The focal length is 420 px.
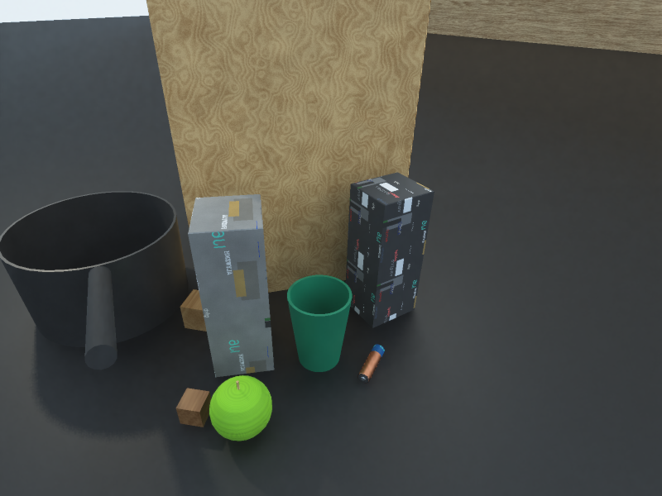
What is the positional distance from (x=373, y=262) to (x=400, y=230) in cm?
5.0

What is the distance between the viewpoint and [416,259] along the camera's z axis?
1.711 ft

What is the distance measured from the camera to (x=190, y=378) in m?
0.469

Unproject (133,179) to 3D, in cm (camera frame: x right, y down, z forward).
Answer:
(-43.5, -15.1, 92.1)

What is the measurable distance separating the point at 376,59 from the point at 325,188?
0.529 ft

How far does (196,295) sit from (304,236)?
15.9cm

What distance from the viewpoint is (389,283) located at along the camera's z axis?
1.691 feet

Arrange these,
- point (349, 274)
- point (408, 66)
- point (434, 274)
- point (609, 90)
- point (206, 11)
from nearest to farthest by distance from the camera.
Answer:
point (206, 11) < point (408, 66) < point (349, 274) < point (434, 274) < point (609, 90)

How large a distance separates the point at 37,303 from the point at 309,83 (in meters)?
0.394

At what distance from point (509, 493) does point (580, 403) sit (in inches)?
5.78

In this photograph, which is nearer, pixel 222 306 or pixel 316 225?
pixel 222 306

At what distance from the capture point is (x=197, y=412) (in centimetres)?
40.6

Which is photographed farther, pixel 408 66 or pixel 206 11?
pixel 408 66

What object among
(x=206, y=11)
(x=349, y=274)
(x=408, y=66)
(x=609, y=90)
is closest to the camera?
(x=206, y=11)

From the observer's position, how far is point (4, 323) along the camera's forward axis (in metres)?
0.536

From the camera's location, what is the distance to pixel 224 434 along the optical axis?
38.4cm

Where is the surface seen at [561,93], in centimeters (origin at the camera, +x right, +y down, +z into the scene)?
(96.1, -64.3, 174.0)

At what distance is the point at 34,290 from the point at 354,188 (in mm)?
374

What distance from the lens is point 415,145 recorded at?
1155mm

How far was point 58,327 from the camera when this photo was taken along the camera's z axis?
488 millimetres

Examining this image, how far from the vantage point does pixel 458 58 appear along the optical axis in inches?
98.56

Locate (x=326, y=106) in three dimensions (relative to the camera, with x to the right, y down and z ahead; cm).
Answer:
(-0.5, -16.4, 48.1)
